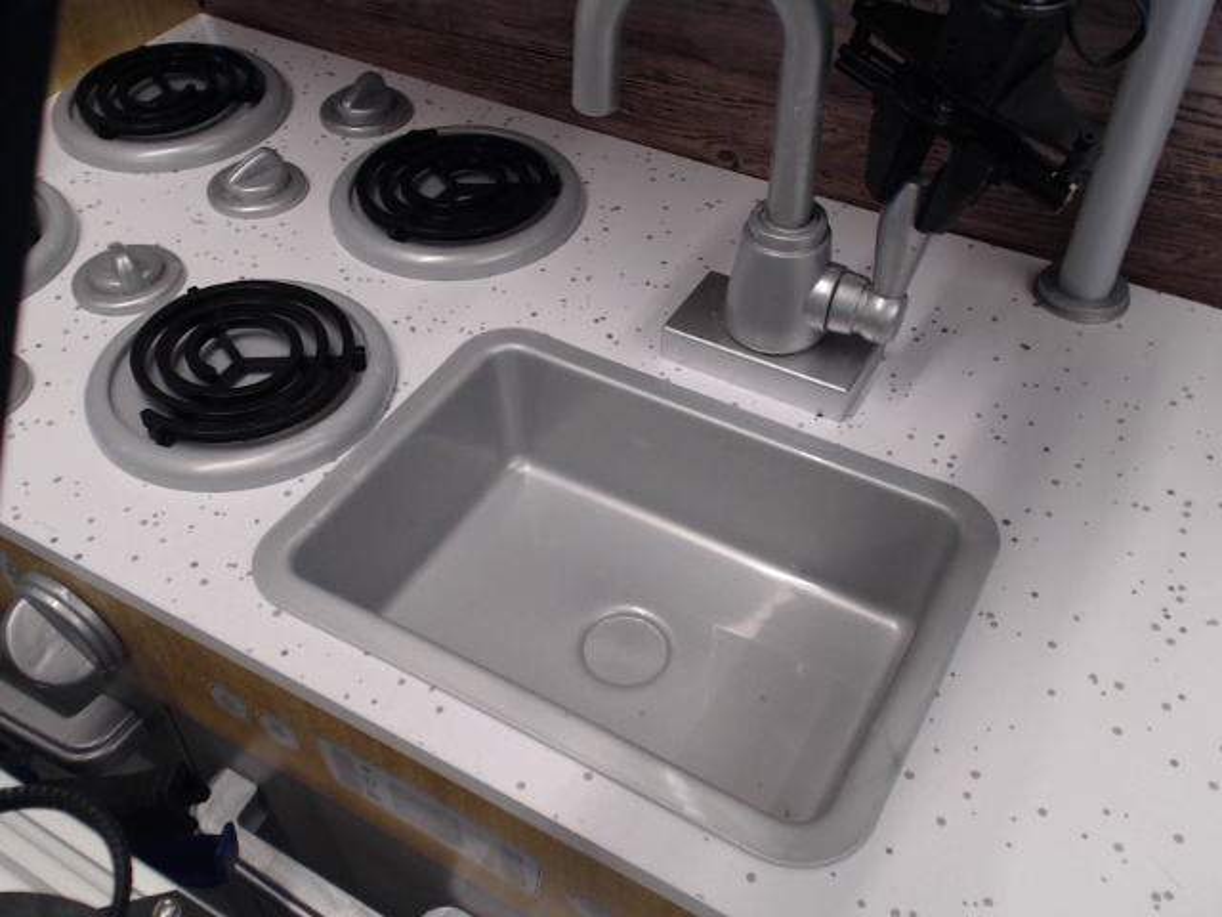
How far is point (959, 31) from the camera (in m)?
0.39
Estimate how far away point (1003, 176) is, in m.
0.42
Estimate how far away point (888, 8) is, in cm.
42.0
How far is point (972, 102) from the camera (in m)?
0.40
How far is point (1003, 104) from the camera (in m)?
0.40
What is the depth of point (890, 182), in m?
0.46
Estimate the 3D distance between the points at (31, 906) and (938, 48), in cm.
36.7
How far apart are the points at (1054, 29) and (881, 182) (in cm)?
8.4
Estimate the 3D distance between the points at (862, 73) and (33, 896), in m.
0.37
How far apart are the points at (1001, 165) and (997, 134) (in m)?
0.01
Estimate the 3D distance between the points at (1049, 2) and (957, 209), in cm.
8.9
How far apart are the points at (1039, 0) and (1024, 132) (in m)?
0.05
